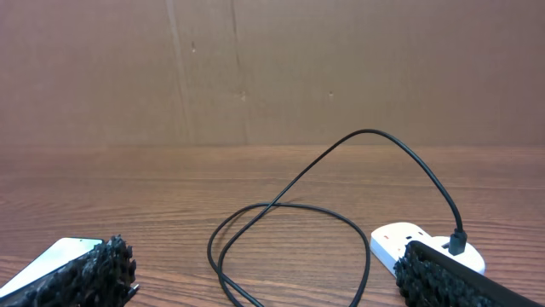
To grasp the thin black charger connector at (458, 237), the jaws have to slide right.
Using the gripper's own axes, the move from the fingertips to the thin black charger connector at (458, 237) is 0.160m right, 0.092m down and 0.112m forward.
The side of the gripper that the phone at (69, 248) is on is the left.
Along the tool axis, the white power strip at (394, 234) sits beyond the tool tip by 0.176m.
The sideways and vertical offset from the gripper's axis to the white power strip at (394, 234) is 0.141m right and 0.145m down.
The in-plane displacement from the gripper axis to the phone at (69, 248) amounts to 0.268m left and 0.196m down.
